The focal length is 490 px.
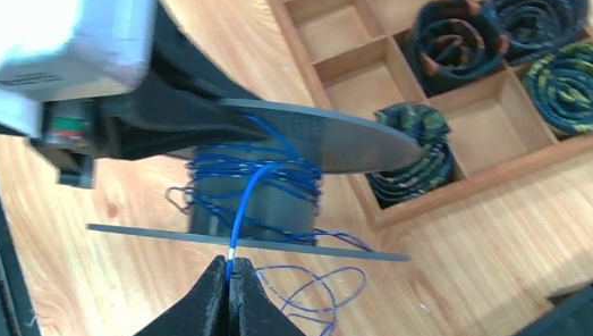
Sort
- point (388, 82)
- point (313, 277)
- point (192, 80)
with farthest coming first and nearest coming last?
point (388, 82)
point (313, 277)
point (192, 80)

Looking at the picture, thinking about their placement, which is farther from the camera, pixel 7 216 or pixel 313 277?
pixel 7 216

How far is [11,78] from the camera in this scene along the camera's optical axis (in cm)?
10.8

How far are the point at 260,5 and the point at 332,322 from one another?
0.375m

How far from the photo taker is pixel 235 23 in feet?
1.929

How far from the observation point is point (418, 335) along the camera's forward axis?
44.5 cm

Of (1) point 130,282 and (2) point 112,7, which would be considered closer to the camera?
(2) point 112,7

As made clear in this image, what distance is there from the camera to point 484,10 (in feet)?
1.584

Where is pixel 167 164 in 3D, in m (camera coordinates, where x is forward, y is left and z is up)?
(0.525, 0.142, 0.004)

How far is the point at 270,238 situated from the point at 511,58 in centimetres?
33.2

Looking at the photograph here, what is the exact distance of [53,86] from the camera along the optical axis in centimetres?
11.8

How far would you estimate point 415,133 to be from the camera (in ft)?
1.467

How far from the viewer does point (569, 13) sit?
485mm

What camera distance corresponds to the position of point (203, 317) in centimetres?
9.2

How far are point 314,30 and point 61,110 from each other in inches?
17.99

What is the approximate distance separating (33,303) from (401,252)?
1.243 ft

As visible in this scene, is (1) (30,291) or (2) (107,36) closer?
(2) (107,36)

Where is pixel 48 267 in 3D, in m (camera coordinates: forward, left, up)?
(0.491, 0.265, -0.105)

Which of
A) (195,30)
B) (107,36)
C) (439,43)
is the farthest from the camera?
(195,30)

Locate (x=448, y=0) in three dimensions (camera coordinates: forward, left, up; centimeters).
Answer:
(48.7, -14.2, 15.7)

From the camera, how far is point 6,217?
51.5 cm

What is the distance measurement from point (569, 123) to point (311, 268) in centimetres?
26.6
